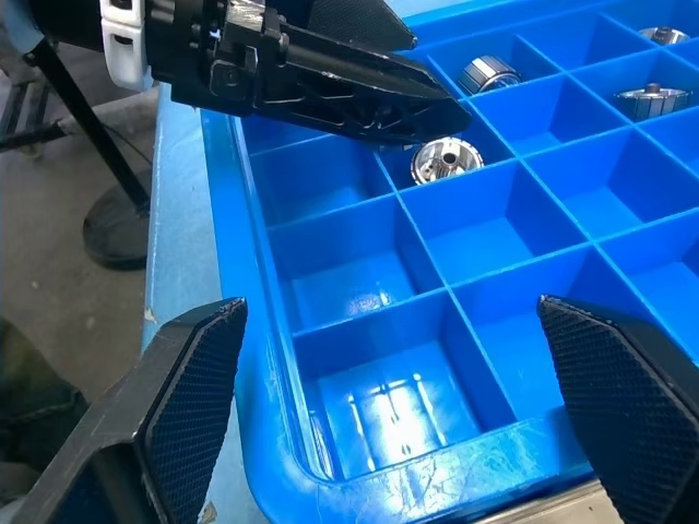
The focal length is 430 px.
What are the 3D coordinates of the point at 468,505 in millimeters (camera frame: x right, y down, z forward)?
(25, 49, 87)

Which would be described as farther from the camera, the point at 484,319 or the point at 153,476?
the point at 484,319

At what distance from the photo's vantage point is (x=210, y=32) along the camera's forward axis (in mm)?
127

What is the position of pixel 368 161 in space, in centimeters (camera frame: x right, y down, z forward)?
(1.2, -4.9, 20.7)

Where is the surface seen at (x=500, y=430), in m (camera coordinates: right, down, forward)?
(0.034, 0.037, 0.095)

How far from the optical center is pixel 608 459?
0.076 m

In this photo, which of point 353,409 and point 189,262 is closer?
point 353,409

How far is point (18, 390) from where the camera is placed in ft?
2.149

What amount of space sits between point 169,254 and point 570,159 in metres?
0.201

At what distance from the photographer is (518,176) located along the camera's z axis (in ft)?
0.604

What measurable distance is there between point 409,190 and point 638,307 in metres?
0.089

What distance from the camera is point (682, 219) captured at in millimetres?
154

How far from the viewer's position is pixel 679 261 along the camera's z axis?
0.582ft

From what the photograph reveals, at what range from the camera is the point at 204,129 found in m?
0.181

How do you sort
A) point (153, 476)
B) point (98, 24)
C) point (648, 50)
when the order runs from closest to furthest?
point (153, 476) < point (98, 24) < point (648, 50)

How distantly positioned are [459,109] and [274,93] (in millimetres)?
71

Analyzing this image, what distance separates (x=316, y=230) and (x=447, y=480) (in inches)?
4.37

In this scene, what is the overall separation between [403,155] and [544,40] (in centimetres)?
12.7

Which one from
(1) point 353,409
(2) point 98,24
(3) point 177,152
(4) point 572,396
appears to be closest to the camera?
(4) point 572,396

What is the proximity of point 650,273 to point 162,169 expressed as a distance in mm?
273

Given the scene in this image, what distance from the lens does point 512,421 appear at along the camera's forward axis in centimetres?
11.8

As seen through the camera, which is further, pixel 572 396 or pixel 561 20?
pixel 561 20

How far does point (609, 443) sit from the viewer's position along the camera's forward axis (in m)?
0.076
